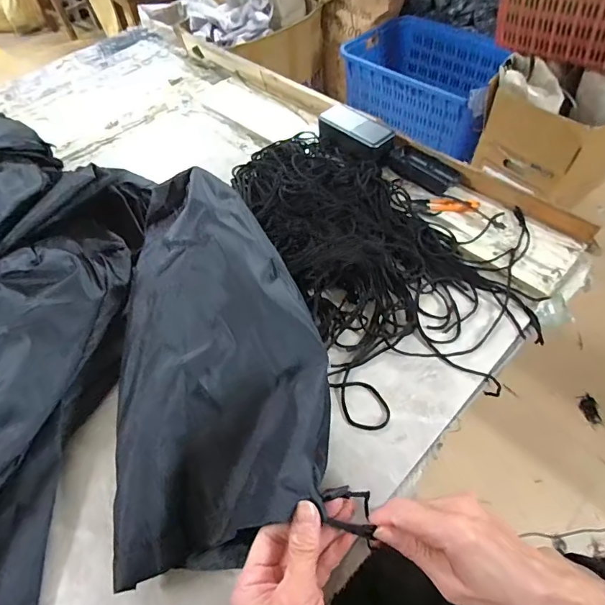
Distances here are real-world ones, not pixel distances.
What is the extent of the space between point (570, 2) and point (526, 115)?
0.283 metres

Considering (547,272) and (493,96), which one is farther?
(493,96)

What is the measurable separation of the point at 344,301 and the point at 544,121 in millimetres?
1040

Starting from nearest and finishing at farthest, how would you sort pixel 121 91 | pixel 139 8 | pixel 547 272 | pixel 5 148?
pixel 547 272, pixel 5 148, pixel 121 91, pixel 139 8

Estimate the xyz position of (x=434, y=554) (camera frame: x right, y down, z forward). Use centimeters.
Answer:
(8.9, 17.0, 27.2)

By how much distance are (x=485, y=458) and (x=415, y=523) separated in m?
0.936

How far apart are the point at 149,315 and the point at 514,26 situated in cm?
142.2

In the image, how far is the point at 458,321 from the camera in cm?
49.5

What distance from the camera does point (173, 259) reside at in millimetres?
440

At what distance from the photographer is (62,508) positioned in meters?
0.402

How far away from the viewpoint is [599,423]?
1.085m

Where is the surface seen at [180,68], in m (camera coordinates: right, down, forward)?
(-0.274, -0.524, 0.910)

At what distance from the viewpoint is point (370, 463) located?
1.341 feet

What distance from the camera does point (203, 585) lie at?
0.364 metres

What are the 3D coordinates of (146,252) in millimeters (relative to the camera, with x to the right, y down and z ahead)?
(-185, -59, 480)

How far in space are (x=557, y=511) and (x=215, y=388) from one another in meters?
1.025

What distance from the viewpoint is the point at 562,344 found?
49.03 inches

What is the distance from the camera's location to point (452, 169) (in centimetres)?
61.0

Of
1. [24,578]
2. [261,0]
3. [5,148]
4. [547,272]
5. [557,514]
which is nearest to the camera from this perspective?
[24,578]

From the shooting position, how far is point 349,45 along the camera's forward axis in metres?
1.613

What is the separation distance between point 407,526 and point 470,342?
26.2cm

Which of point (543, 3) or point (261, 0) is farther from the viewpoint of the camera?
point (261, 0)

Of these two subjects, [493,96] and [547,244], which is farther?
[493,96]
